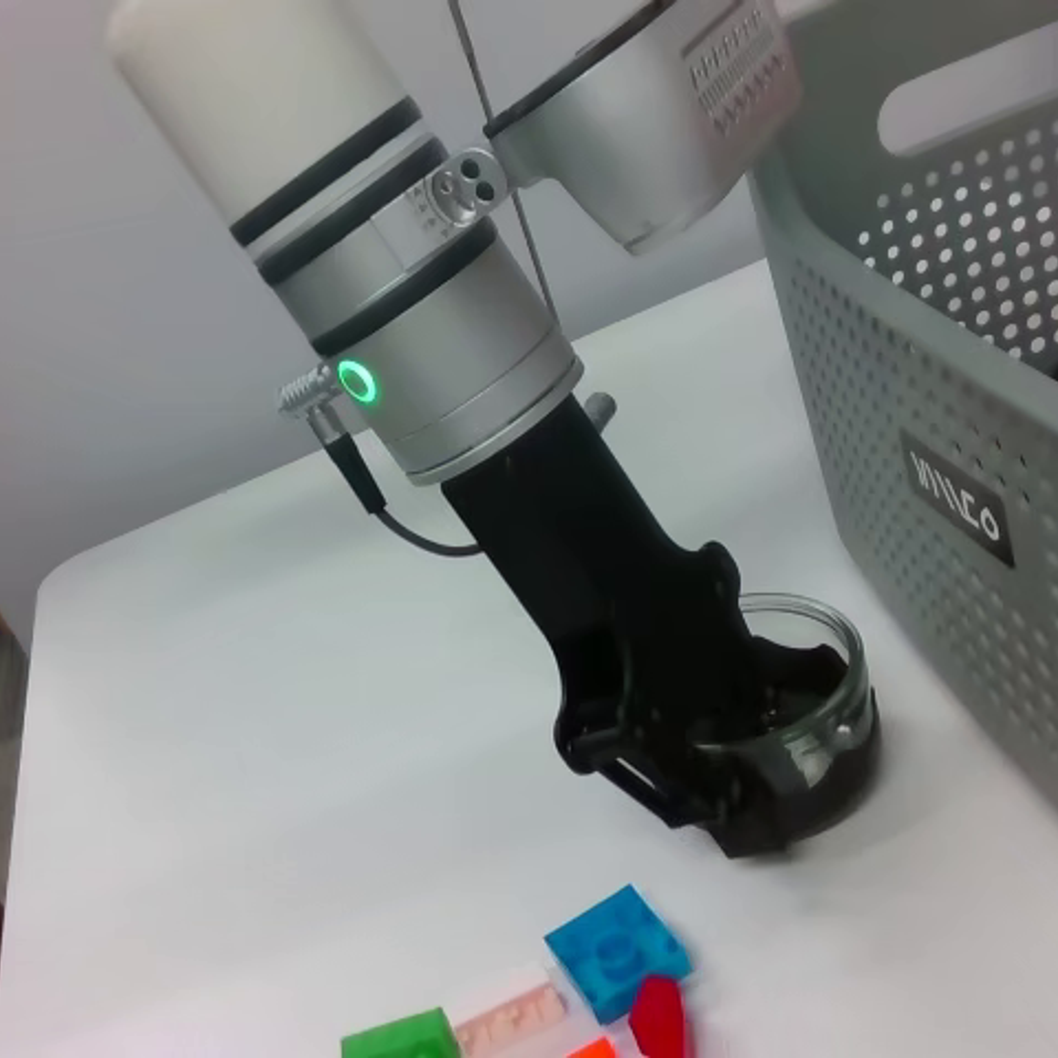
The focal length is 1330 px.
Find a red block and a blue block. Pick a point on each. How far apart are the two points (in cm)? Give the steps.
Red block: pixel (651, 1008), depth ≈ 36.3 cm
Blue block: pixel (618, 946), depth ≈ 38.9 cm
Gap across the image ≈ 1.1 cm
Depth gap = 38.9 - 36.3 = 2.6 cm
Straight-line distance = sqrt(gap across the image^2 + depth gap^2) = sqrt(1.1^2 + 2.6^2) = 2.8 cm
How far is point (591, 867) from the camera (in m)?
0.432
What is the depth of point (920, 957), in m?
0.363
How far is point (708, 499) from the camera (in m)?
0.586
